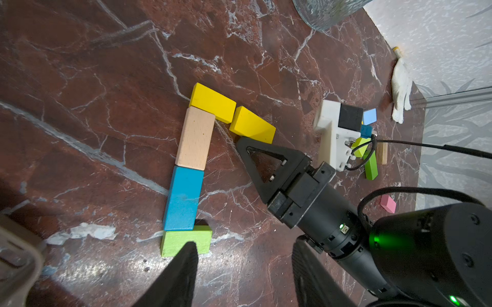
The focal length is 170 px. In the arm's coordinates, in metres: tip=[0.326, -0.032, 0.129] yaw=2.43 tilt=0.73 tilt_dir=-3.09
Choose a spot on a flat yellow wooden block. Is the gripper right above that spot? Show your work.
Flat yellow wooden block: pixel (252, 123)
Going straight down, the gripper lands at: (192, 204)
Error right in the picture ~ 0.074 m
Error up in the picture ~ 0.085 m
Picture right, in the arm's axes = (cos(yaw), sin(yaw)) = (cos(2.43), sin(2.43)) = (-0.757, 0.653)
Picture up, in the arm's axes = (-sin(yaw), cos(yaw)) = (-0.653, -0.757)
Move = error right * picture right + error up * picture up = 0.074 * (-0.757, 0.653) + 0.085 * (-0.653, -0.757) = (-0.112, -0.016) m
Target = tip + move = (0.326, -0.032) + (-0.112, -0.016) = (0.214, -0.048) m
Length of the move = sqrt((-0.112)**2 + (-0.016)**2) = 0.113 m
Lined up (within 0.02 m)? 0.113 >= 0.02, so no
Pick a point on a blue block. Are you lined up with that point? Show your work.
Blue block: pixel (183, 197)
Going straight down, the gripper lands at: (192, 204)
Error right in the picture ~ -0.009 m
Error up in the picture ~ 0.009 m
Picture right, in the arm's axes = (cos(yaw), sin(yaw)) = (cos(2.43), sin(2.43)) = (-0.757, 0.653)
Picture up, in the arm's axes = (-sin(yaw), cos(yaw)) = (-0.653, -0.757)
Move = error right * picture right + error up * picture up = -0.009 * (-0.757, 0.653) + 0.009 * (-0.653, -0.757) = (0.001, -0.013) m
Target = tip + move = (0.326, -0.032) + (0.001, -0.013) = (0.327, -0.045) m
Length of the move = sqrt(0.001**2 + (-0.013)**2) = 0.013 m
Lined up (within 0.02 m)? 0.013 < 0.02, so yes
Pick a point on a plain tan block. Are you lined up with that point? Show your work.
Plain tan block: pixel (195, 138)
Going straight down, the gripper lands at: (192, 204)
Error right in the picture ~ 0.003 m
Error up in the picture ~ 0.066 m
Picture right, in the arm's axes = (cos(yaw), sin(yaw)) = (cos(2.43), sin(2.43)) = (-0.757, 0.653)
Picture up, in the arm's axes = (-sin(yaw), cos(yaw)) = (-0.653, -0.757)
Move = error right * picture right + error up * picture up = 0.003 * (-0.757, 0.653) + 0.066 * (-0.653, -0.757) = (-0.045, -0.048) m
Target = tip + move = (0.326, -0.032) + (-0.045, -0.048) = (0.281, -0.080) m
Length of the move = sqrt((-0.045)**2 + (-0.048)**2) = 0.066 m
Lined up (within 0.02 m)? 0.066 >= 0.02, so no
